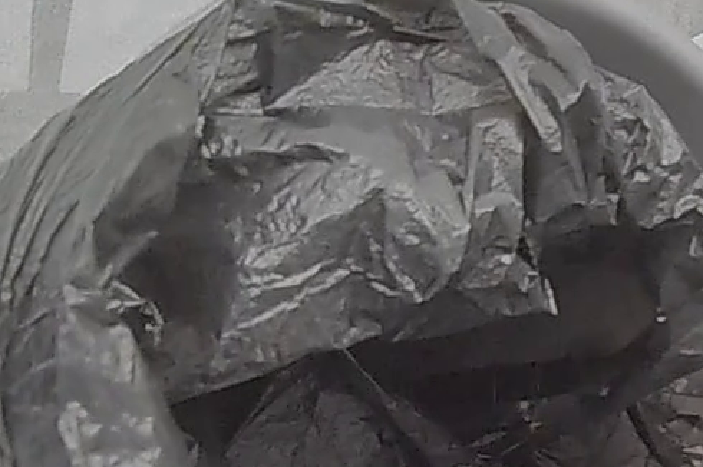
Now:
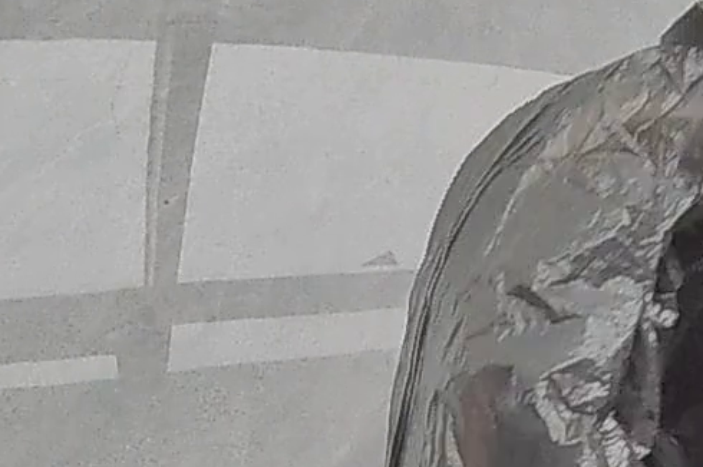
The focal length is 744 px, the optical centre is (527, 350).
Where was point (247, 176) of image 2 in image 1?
out of view
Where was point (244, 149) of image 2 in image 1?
out of view
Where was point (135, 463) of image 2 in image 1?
out of view
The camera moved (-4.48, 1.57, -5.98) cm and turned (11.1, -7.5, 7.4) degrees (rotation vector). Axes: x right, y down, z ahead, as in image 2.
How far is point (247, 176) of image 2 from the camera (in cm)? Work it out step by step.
Match in image 1: out of view, so can't triangulate
Depth ≈ 40.6 cm
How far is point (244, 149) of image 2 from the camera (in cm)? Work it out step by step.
Match in image 1: out of view, so can't triangulate
Depth ≈ 41.1 cm
